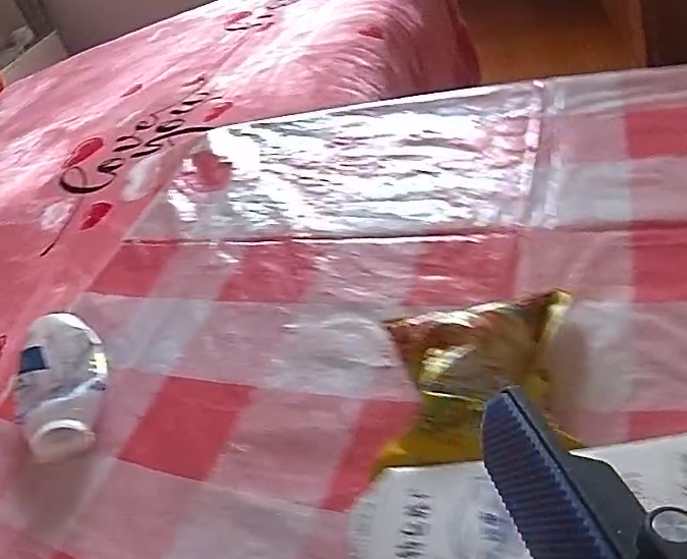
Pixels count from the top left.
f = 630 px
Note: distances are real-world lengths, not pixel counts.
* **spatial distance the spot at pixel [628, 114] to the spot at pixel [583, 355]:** 190 mm
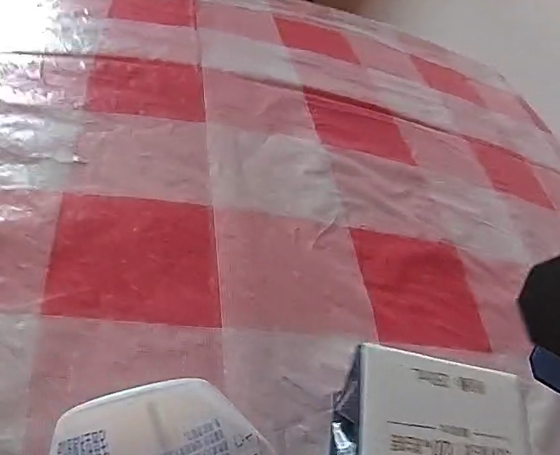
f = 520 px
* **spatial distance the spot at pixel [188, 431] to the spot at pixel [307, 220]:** 126 mm
